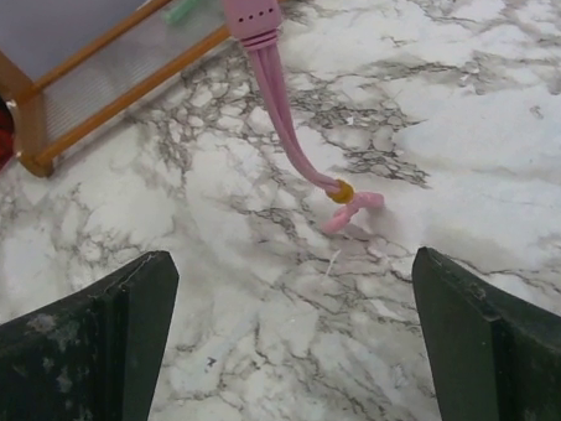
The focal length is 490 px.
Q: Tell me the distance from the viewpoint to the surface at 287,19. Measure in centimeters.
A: 48.7 cm
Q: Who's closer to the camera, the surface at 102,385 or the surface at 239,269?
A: the surface at 102,385
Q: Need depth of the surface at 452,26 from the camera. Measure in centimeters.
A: 37.1 cm
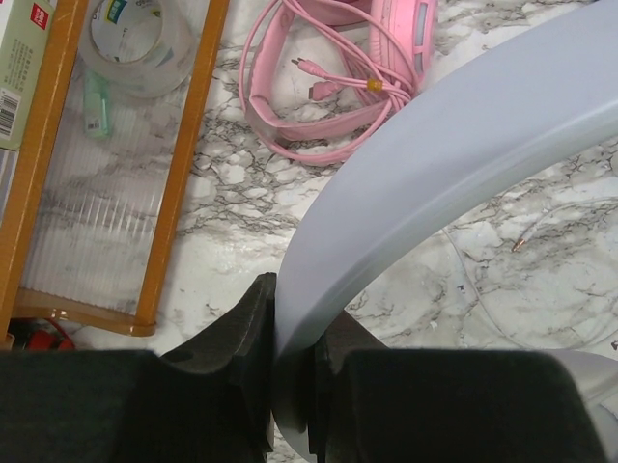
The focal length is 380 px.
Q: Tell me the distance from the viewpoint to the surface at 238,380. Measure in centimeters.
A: 6.3 cm
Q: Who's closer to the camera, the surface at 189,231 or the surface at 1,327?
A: the surface at 1,327
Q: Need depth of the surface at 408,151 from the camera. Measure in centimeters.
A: 6.7 cm
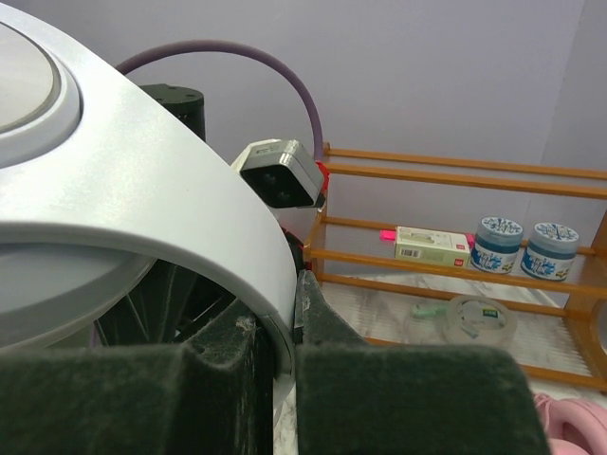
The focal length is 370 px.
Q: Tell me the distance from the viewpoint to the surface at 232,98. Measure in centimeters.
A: 69.5 cm
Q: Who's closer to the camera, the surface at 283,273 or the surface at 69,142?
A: the surface at 69,142
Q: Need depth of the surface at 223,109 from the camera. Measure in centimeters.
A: 70.3 cm
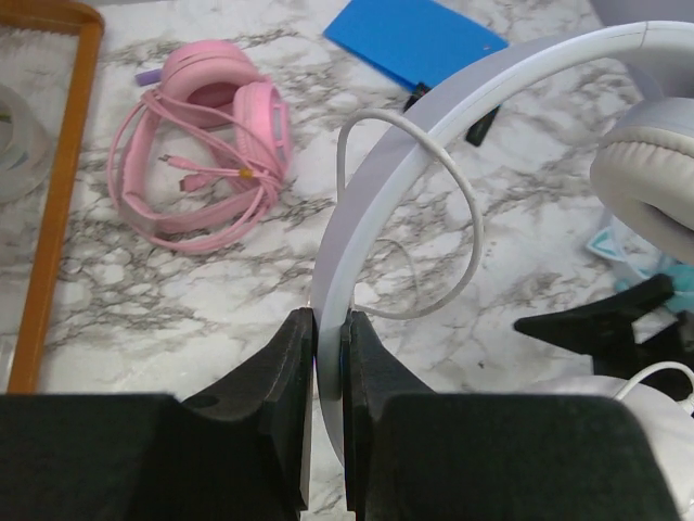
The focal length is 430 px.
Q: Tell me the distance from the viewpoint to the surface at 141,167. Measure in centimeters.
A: 44.8 cm
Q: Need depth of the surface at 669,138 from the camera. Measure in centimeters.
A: 13.5 cm
